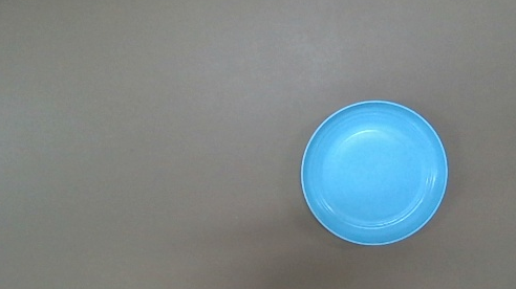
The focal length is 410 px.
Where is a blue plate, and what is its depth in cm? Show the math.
Location: (374, 169)
Edge pixels: (301, 172), (447, 172)
Apparent size = 447 - 301 = 146 px
True size ~ 19.7 cm
Distance = focal length * true size / apparent size = 410 * 19.7 / 146 = 55.3 cm
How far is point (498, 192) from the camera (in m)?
0.57
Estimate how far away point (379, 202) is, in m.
0.57
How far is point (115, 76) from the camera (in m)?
0.56
